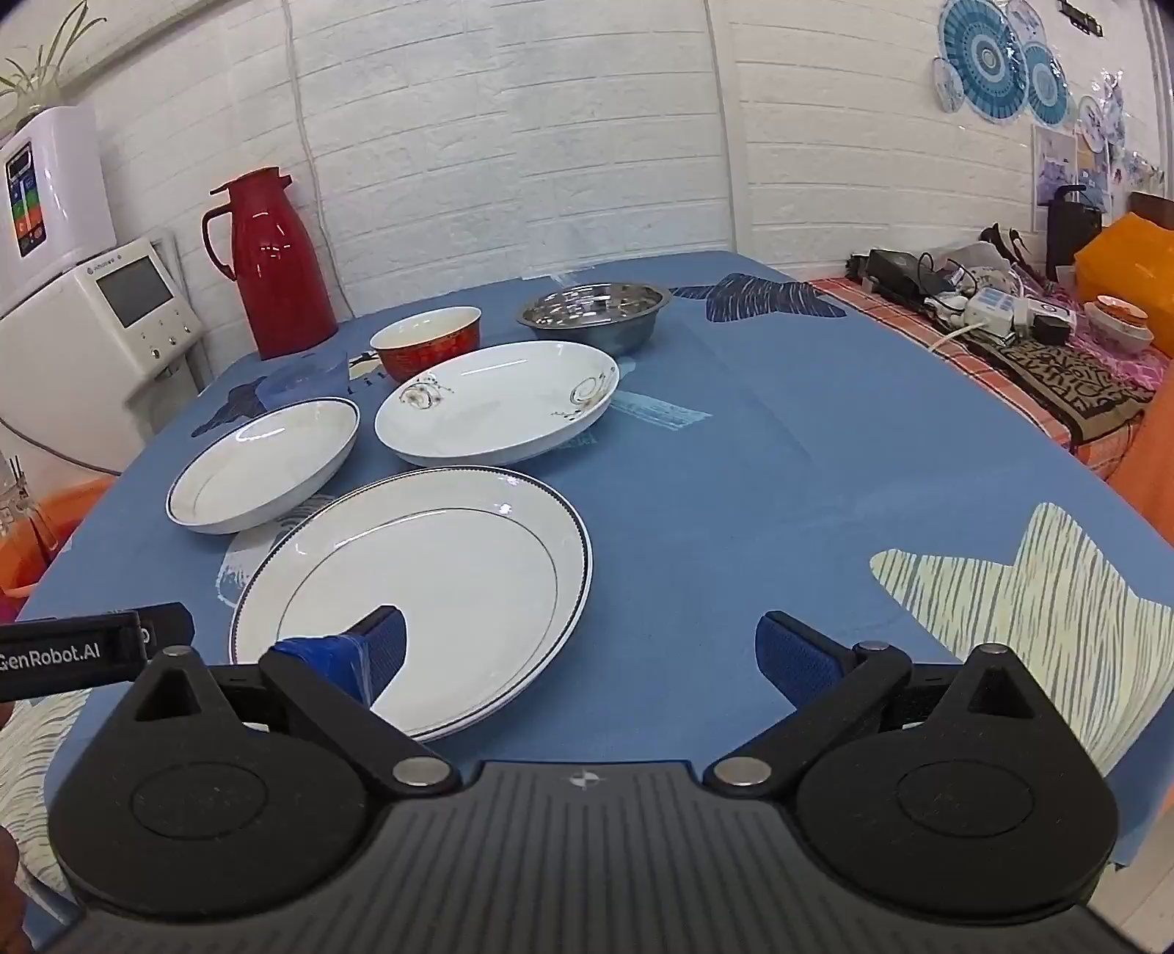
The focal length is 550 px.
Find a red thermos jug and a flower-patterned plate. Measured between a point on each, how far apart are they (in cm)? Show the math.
Red thermos jug: at (268, 265), depth ≈ 66.9 cm
Flower-patterned plate: at (500, 401), depth ≈ 43.5 cm
Difference in the image plane ≈ 47.4 cm
Depth difference = 66.9 − 43.5 = 23.4 cm
Straight-line distance = √(difference in the image plane² + depth difference²) = √(47.4² + 23.4²) = 52.9 cm
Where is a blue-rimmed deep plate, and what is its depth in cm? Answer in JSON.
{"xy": [265, 463], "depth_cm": 40.7}
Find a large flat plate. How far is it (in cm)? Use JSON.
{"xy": [426, 580], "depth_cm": 26.6}
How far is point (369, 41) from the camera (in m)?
0.598
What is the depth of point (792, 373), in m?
0.422
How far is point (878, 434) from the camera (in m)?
0.331
